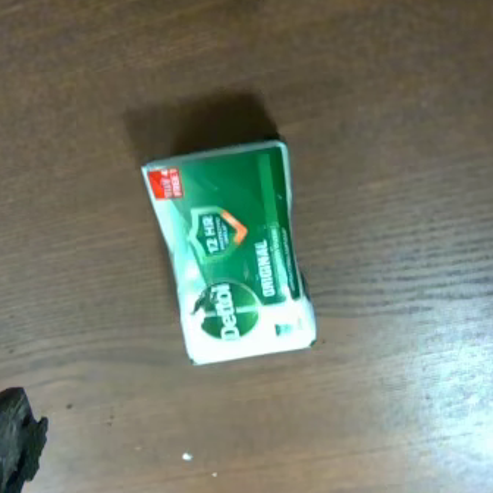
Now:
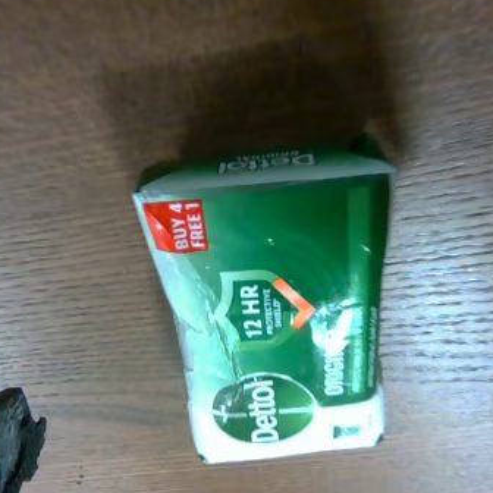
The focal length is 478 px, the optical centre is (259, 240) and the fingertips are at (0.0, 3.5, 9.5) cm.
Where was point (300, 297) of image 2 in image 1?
[237, 222]
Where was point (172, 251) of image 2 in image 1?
[163, 198]
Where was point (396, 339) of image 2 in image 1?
[327, 280]
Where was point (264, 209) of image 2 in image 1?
[212, 170]
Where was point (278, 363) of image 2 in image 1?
[230, 271]
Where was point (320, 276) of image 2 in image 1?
[248, 208]
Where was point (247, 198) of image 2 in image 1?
[202, 165]
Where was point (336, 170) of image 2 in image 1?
[250, 147]
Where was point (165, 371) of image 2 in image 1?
[168, 317]
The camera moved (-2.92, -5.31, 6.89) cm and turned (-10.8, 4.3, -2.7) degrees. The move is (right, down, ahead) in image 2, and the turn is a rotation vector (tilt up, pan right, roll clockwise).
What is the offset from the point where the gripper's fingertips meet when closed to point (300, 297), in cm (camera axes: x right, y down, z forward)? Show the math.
Match in image 1: (237, 222)
Lens distortion: small
Corrected for the turn = (237, 222) rotated by (10.8, -4.3, 2.7) degrees = (203, 128)
Shift in y = 128 − 297 = -169 px
Pixels from centre = 128 − 240 = -112 px
Depth = (focal length × move down − pixels from centre × move ahead) / shift = (478 × (-5.31) − (-112) × 6.89) / (-169) = (-2538.18 − (-771.68)) / (-169) = -1766.5 / (-169) = 10.5 cm
Right of the camera = (x − centre x) × depth / focal length = (300 − 259) × 10.5 / 478 = 0.9 cm
Down from the camera = (y − centre y) × depth / focal length = (297 − 240) × 10.5 / 478 = 1.3 cm
Offset = (right, down, depth) − fingertips = (0.9, 1.3, 10.5) − (0.0, 3.5, 9.5) = (0.9, -2.2, 1.0) cm
Is that point where the fingertips would close? no
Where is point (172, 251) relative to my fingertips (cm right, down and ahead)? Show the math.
Match in image 1: (163, 198)
Lens distortion: small
Corrected for the turn = (163, 198) rotated by (10.8, -4.3, 2.7) degrees = (125, 97)
Shift in y = 97 − 251 = -154 px
Pixels from centre = 97 − 240 = -143 px
Depth = (focal length × move down − pixels from centre × move ahead) / shift = (478 × (-5.31) − (-143) × 6.89) / (-154) = (-2538.18 − (-985.27)) / (-154) = -1552.91 / (-154) = 10.1 cm
Right of the camera = (x − centre x) × depth / focal length = (172 − 259) × 10.1 / 478 = -1.8 cm
Down from the camera = (y − centre y) × depth / focal length = (251 − 240) × 10.1 / 478 = 0.2 cm
Offset = (right, down, depth) − fingertips = (-1.8, 0.2, 10.1) − (0.0, 3.5, 9.5) = (-1.8, -3.3, 0.6) cm
Is that point where the fingertips would close? no
